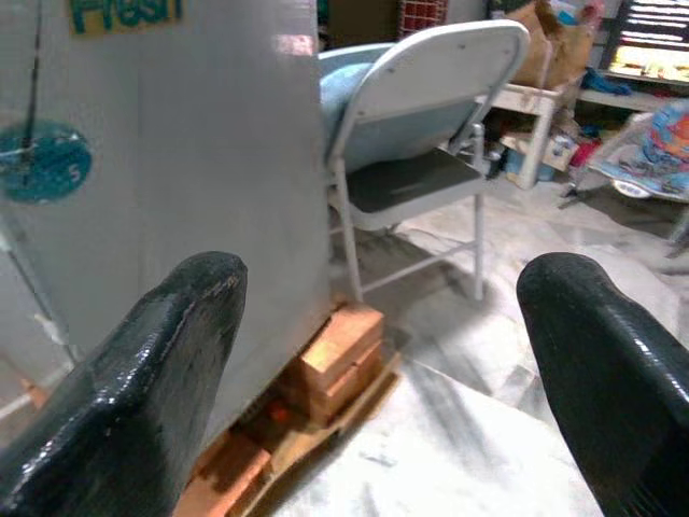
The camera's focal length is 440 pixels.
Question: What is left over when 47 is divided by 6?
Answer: The remainder is 5, because 6 times 7 is 42.

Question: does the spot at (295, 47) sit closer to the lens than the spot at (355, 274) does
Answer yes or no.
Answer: Yes

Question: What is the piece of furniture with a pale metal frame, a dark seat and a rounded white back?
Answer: A folding chair

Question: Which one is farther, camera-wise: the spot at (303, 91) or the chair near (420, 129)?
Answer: The chair near (420, 129)

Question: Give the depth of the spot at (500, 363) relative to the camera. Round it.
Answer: 105 centimetres

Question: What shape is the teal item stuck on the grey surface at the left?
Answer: It is roughly oval.

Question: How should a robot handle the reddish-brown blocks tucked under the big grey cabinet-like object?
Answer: It should leave them in place, since they may be propping up the heavy object above them.

